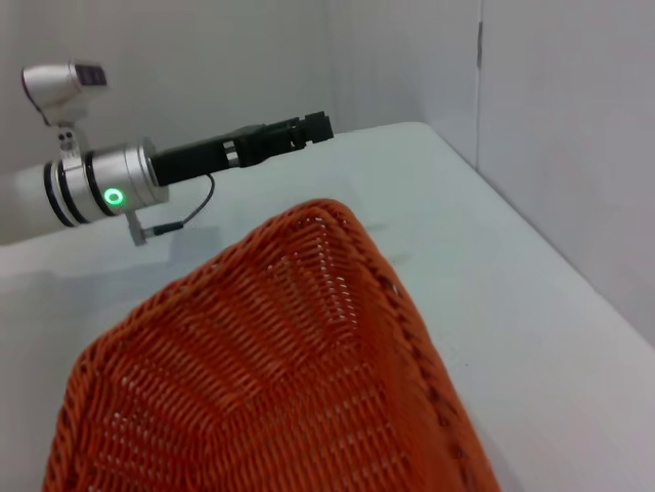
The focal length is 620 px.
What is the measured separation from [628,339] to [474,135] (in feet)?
1.03

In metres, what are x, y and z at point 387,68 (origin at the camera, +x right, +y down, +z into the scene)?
(0.082, -0.279, 0.967)

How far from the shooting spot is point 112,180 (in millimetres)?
470

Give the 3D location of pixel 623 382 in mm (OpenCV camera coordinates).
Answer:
(191, 90, 414)

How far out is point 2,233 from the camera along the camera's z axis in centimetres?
47.4

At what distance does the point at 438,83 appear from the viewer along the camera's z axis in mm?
771

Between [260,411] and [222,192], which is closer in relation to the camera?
[260,411]

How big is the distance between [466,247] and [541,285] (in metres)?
0.08

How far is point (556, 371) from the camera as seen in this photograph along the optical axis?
0.43 m

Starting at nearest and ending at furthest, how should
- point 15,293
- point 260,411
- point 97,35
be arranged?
point 260,411 < point 15,293 < point 97,35

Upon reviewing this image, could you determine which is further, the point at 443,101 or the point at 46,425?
the point at 443,101

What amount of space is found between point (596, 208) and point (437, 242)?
149 mm

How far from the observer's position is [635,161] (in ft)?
1.39

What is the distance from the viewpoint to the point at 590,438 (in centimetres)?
37.9

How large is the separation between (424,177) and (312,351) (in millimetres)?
343

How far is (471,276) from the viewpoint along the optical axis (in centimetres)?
53.4

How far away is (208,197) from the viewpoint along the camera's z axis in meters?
0.71

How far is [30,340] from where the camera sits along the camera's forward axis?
0.52 meters

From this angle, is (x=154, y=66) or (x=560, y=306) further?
(x=154, y=66)

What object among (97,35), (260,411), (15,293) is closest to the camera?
(260,411)

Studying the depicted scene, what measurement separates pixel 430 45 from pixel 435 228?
0.28 meters

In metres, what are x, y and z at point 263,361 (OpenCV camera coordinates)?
(-0.048, 0.077, 0.417)

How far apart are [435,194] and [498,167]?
0.07m
